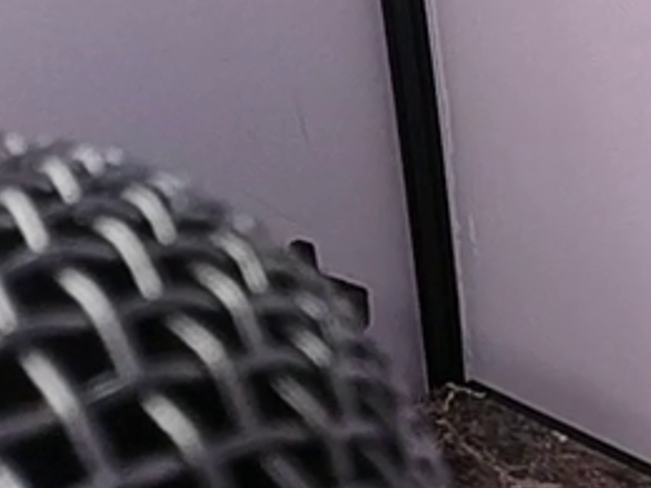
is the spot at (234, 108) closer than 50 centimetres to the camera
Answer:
No.
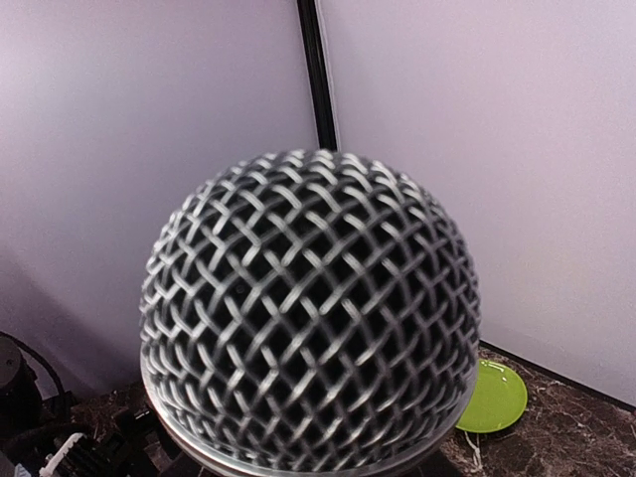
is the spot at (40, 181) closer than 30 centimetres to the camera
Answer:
No.
